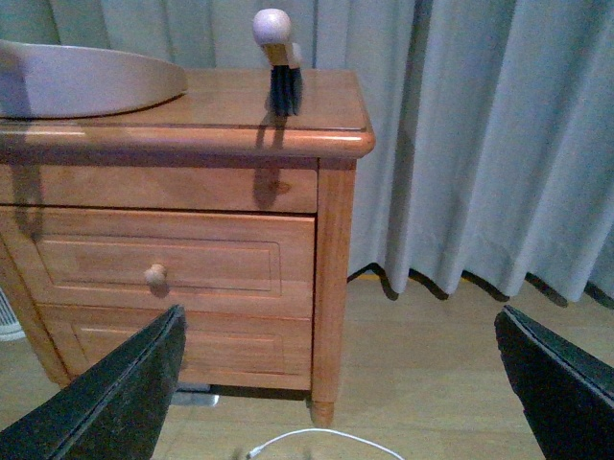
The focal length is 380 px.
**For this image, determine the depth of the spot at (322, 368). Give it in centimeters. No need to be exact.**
53 cm

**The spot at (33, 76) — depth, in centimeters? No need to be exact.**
35 cm

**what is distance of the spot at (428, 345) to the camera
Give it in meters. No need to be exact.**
0.83 m

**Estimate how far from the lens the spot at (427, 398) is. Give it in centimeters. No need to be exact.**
71 cm

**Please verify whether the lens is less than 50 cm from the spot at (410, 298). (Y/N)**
N

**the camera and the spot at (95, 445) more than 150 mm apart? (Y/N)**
N

